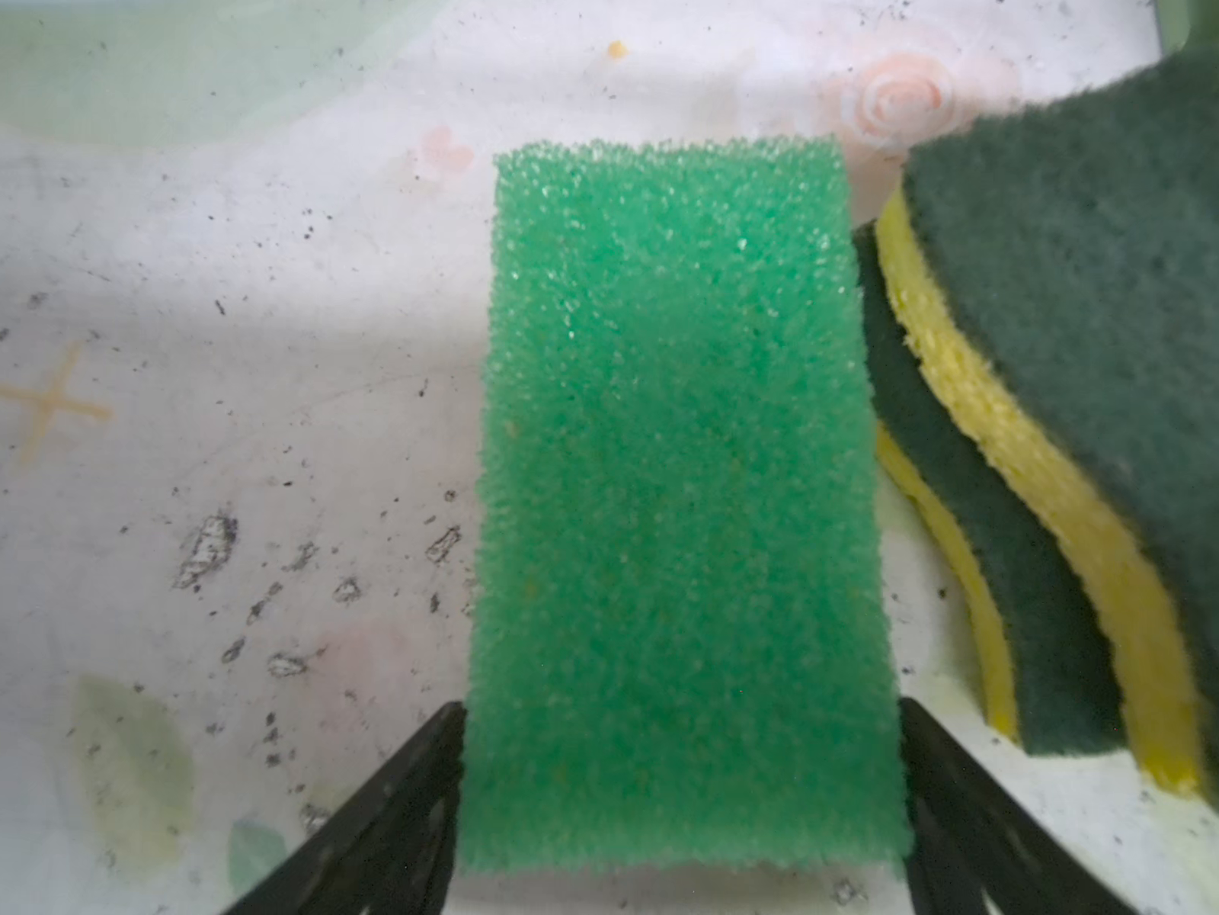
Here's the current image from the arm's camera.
will need to grip the bright green sponge at 682,475, how wide is it
roughly 6.3 cm
I want to know how far the bright green sponge at 682,475 is from the camera.
roughly 8.3 cm
